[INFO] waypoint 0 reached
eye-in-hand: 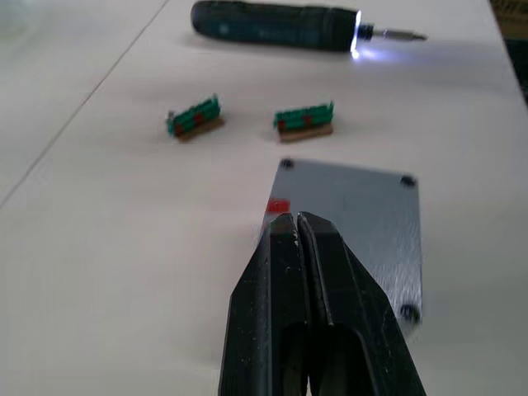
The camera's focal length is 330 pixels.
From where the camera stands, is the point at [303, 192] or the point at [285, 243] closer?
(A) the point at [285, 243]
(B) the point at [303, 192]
A
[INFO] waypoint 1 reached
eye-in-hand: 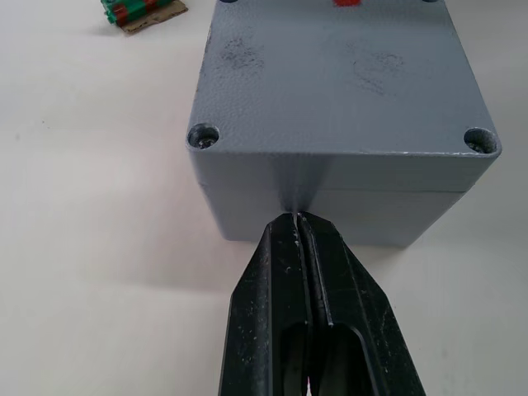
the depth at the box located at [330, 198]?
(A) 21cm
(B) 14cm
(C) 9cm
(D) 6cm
C
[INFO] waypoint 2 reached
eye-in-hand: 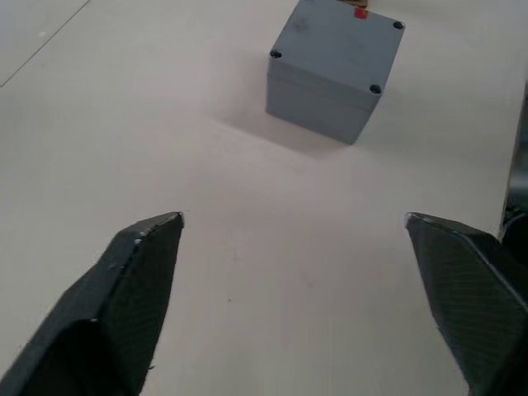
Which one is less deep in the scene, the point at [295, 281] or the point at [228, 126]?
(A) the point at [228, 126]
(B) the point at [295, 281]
B
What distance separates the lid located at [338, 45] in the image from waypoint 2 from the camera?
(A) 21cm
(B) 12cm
A
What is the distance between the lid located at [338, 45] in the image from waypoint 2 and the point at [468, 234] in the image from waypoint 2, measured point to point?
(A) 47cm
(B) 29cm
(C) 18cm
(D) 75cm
C
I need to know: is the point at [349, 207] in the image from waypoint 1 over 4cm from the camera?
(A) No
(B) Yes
B
